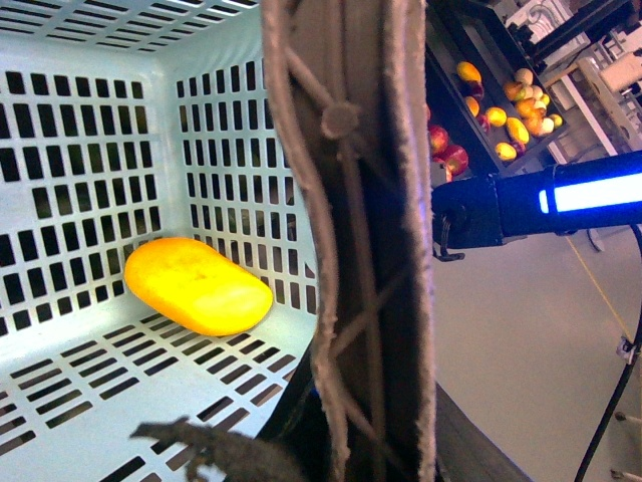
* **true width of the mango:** 2.4 in.
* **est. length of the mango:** 4.2 in.
